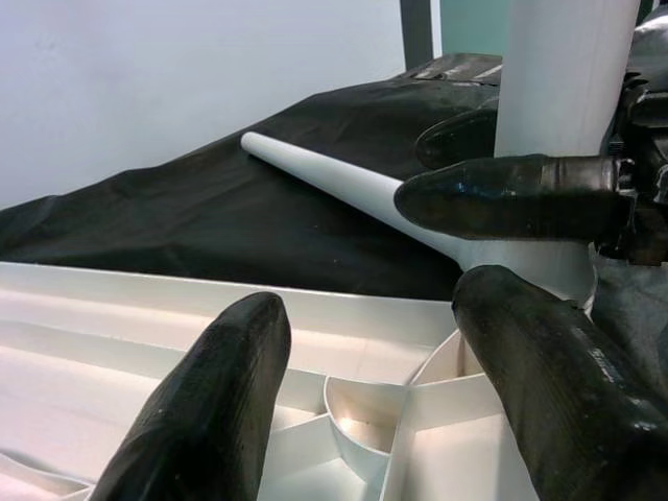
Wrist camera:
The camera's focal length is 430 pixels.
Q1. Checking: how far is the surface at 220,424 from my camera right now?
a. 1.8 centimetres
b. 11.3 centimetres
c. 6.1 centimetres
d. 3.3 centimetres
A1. c.

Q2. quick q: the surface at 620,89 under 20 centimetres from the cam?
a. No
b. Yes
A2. b.

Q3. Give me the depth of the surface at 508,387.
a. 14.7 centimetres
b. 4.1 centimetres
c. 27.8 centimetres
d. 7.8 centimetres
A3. d.

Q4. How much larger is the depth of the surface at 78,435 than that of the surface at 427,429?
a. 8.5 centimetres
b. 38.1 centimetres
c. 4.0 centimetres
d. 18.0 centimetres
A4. c.

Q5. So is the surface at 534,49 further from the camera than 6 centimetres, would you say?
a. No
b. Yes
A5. b.

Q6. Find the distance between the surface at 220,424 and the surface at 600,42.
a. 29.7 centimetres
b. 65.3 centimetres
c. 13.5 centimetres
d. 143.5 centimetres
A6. c.

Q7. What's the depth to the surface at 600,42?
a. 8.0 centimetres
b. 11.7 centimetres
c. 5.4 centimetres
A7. b.

